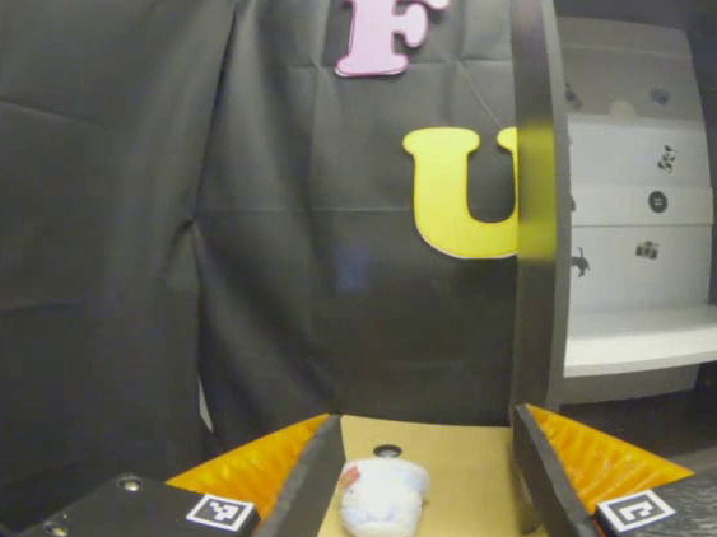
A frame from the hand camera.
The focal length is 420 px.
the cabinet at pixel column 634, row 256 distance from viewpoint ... 25 in.
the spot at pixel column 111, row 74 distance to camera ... 30 in.
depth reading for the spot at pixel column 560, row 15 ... 25 in.
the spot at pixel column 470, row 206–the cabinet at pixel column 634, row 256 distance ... 16 in.
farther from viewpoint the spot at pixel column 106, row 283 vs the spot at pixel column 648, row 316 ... The spot at pixel column 106, row 283.
